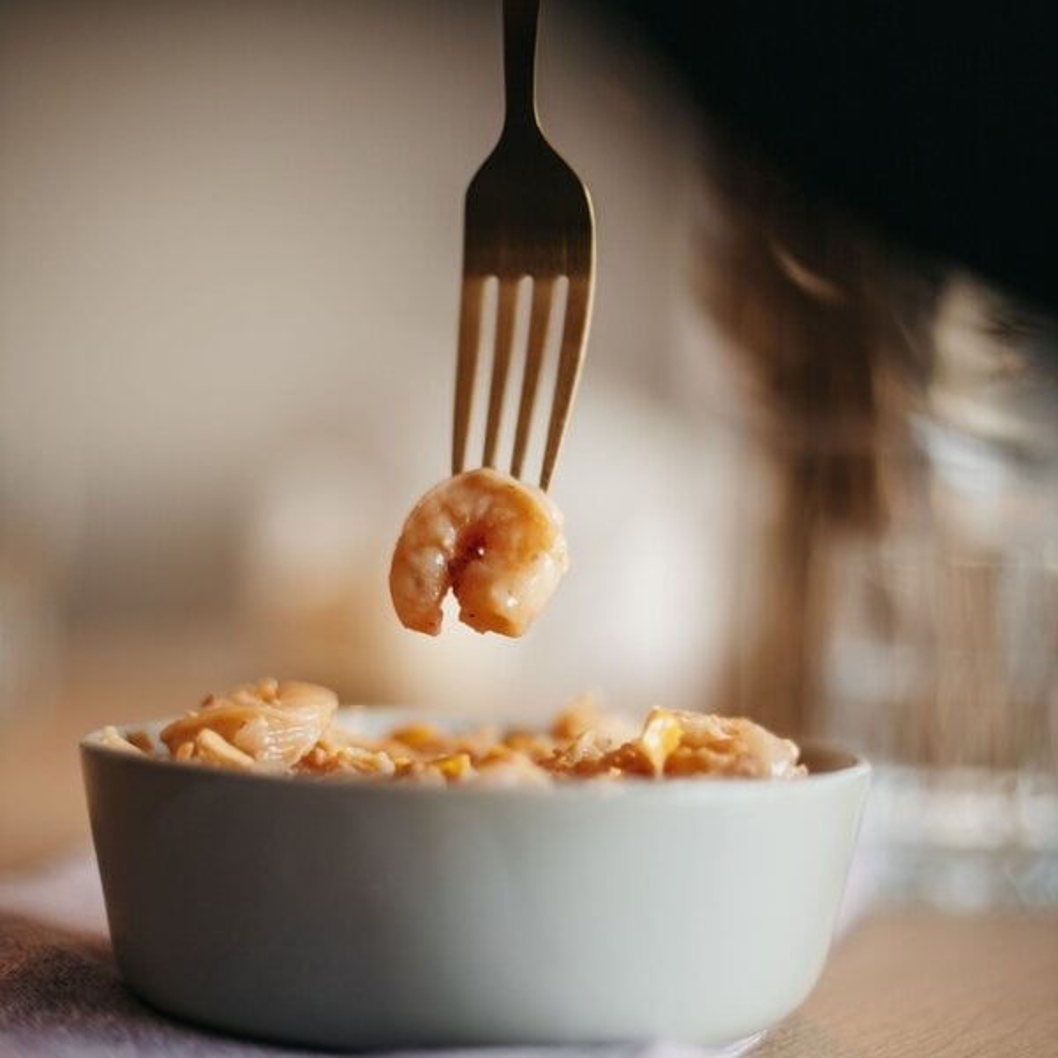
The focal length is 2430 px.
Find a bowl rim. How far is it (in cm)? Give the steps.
Position in the image: (487, 790)
Edge pixels: (85, 755), (868, 776)
Size in pixels = √((868 - 85)² + (776 - 755)²) = 783 px
True size ≈ 14.2 cm
Distance from the camera = focal length × true size / size in pixels = 2430 × 14.2 / 783 = 44.1 cm
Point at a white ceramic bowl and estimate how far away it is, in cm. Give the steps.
Position in the image: (473, 903)
Edge pixels: (108, 898), (838, 903)
Size in pixels = √((838 - 108)² + (903 - 898)²) = 730 px
True size ≈ 13.2 cm
Distance from the camera = focal length × true size / size in pixels = 2430 × 13.2 / 730 = 43.9 cm
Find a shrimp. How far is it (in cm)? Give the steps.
Position in the image: (478, 554)
Edge pixels: (390, 593), (561, 517)
Size in pixels = √((561 - 390)² + (593 - 517)²) = 187 px
True size ≈ 3.8 cm
Distance from the camera = focal length × true size / size in pixels = 2430 × 3.8 / 187 = 49.4 cm
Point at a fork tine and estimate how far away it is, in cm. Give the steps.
Position in the image: (566, 369)
Edge pixels: (545, 489), (584, 275)
Size in pixels = √((584 - 545)² + (489 - 275)²) = 218 px
True size ≈ 4.4 cm
Distance from the camera = focal length × true size / size in pixels = 2430 × 4.4 / 218 = 49.0 cm
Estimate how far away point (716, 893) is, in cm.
44.7
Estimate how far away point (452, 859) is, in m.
0.432
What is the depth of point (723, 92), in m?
0.581
